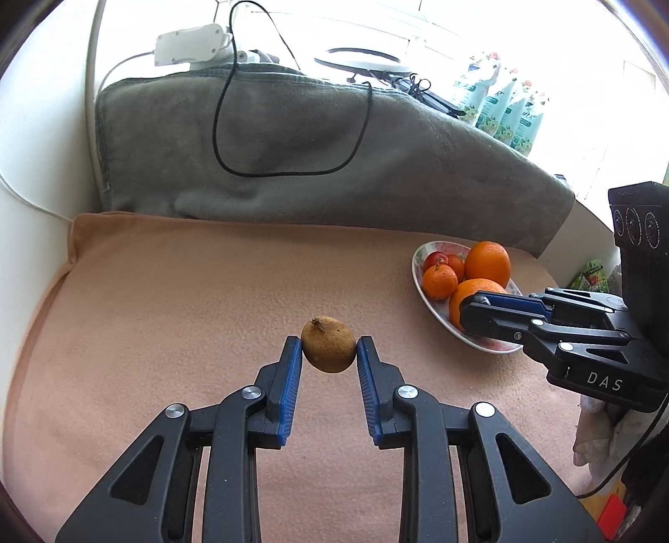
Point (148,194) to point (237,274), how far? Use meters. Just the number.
0.175
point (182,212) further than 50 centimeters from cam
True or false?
false
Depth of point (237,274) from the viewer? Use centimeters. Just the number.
25.2
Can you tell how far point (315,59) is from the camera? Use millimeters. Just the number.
416
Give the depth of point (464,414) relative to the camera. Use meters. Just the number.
0.067
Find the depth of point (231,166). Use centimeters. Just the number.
24.9
